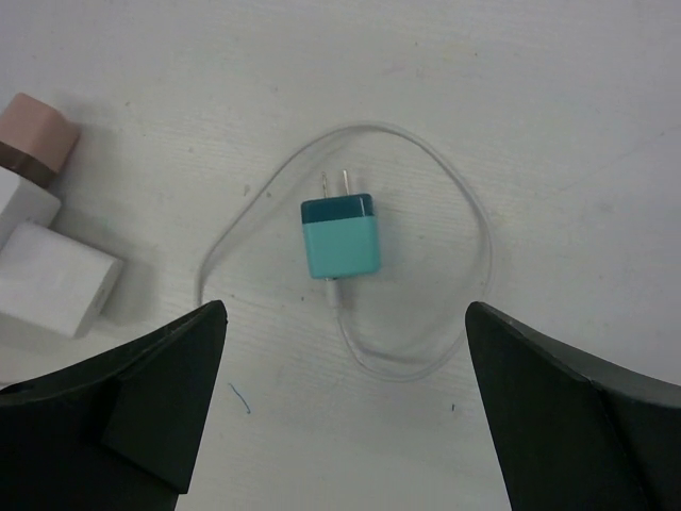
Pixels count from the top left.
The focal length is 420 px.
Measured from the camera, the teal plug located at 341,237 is 0.231 metres away.
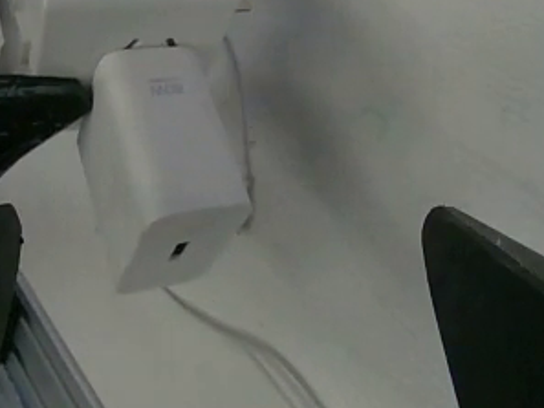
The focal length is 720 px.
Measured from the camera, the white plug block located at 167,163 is 0.194 metres away.
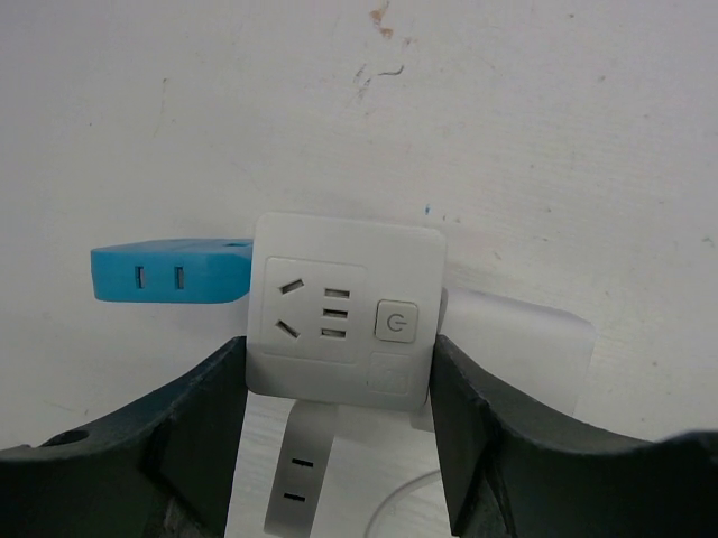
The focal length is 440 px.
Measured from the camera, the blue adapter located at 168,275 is 0.128 metres away.
